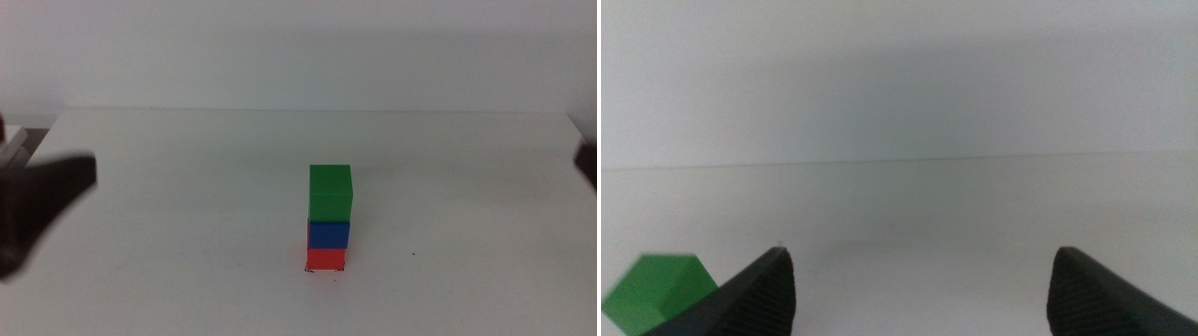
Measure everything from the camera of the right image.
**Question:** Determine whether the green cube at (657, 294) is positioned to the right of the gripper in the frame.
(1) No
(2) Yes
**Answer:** 1

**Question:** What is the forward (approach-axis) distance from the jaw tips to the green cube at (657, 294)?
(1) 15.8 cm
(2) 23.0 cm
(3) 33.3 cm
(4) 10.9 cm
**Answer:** 1

